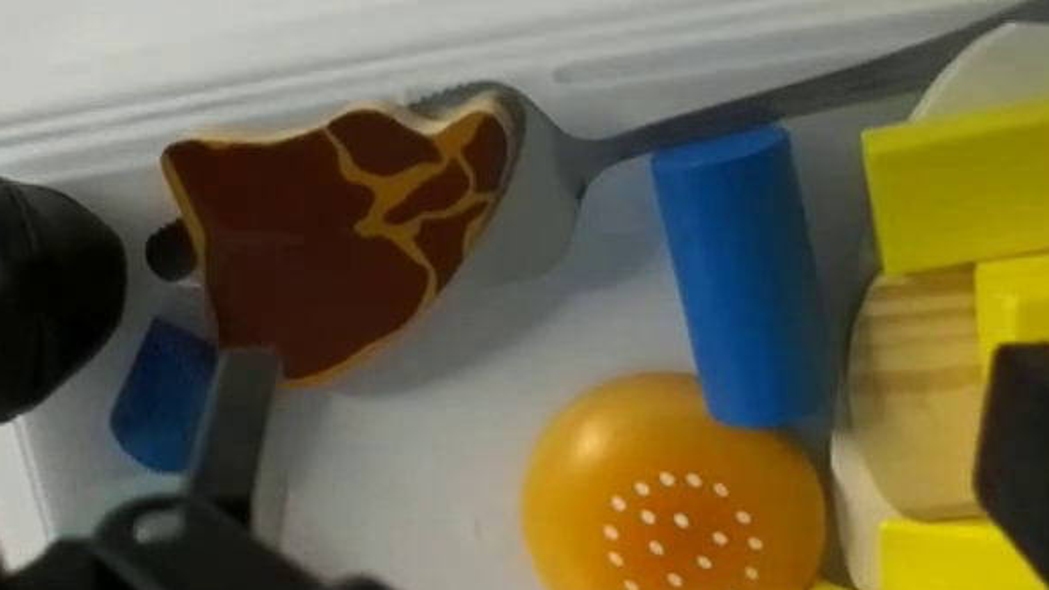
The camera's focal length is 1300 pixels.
the blue block near (745, 281) real-world length	6.4 cm
the blue block near (745, 281) physical width	2.8 cm
shallower of the orange dome near (676, 530) and the lunchbox near (416, 496)	The orange dome
